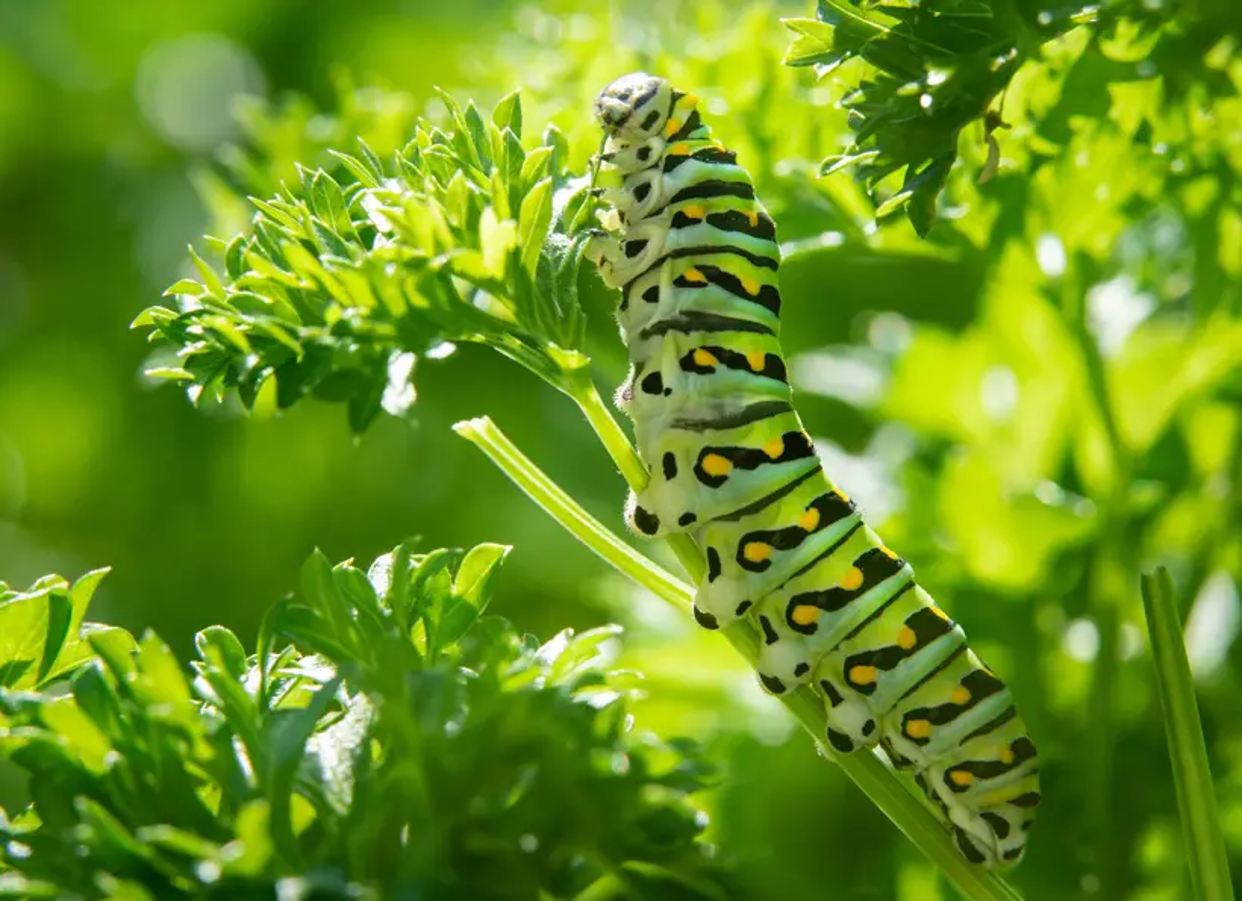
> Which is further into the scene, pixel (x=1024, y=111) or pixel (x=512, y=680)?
Pixel (x=1024, y=111).
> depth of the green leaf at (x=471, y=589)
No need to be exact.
~5 inches.
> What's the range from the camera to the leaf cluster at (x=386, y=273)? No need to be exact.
~5 inches.
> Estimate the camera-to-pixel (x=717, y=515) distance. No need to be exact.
~5 inches.
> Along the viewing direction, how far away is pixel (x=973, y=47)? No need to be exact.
~5 inches.
